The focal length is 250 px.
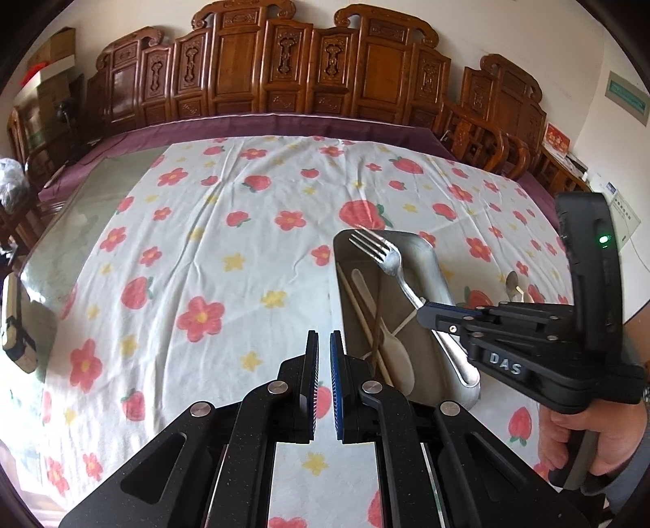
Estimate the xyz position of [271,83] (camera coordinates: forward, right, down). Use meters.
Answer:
(0.887, -0.248, -0.897)

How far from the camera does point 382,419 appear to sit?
64mm

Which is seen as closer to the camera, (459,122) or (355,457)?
(355,457)

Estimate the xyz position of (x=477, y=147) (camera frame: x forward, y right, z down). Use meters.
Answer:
(0.749, 0.598, -0.507)

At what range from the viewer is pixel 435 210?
41.4 cm

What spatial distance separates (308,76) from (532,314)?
48.13 inches

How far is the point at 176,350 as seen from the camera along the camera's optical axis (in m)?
0.220

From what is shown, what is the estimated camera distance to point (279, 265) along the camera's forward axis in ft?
0.989

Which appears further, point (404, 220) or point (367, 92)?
point (367, 92)

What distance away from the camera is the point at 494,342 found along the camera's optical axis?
0.111 metres

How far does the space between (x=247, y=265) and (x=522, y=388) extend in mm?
294

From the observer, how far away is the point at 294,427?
0.220 ft

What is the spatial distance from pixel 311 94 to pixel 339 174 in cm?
82.3

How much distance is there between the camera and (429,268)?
27.6 cm

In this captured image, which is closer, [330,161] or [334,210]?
[334,210]

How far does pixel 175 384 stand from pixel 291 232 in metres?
0.241

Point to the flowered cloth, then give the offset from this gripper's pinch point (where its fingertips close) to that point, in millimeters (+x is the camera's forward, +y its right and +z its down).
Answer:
[182, 244], offset (175, -197, -80)

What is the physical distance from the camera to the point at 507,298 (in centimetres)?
31.2
